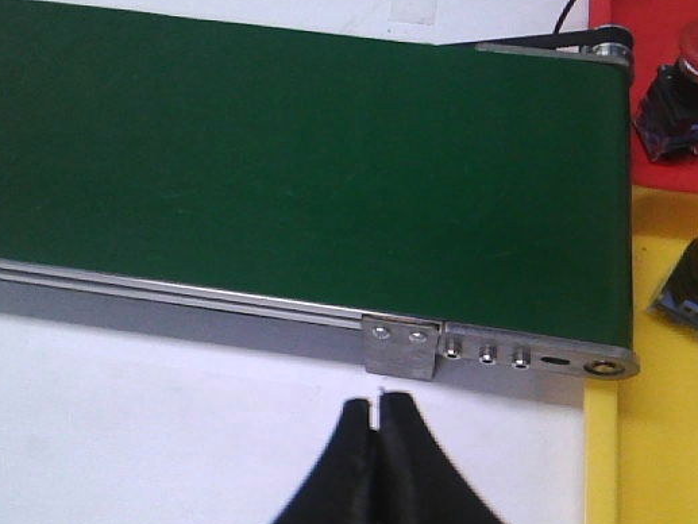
> So how far away from us is the spot at (153, 500) in this picture?
The depth is 12.3 inches.
> So how far away from us is the spot at (650, 114) in this picture?
The depth is 14.8 inches.
> So how far away from us is the spot at (484, 274) in this picture?
The depth is 11.0 inches.
> So how far away from us is the spot at (73, 165) in this picture?
The depth is 12.4 inches.
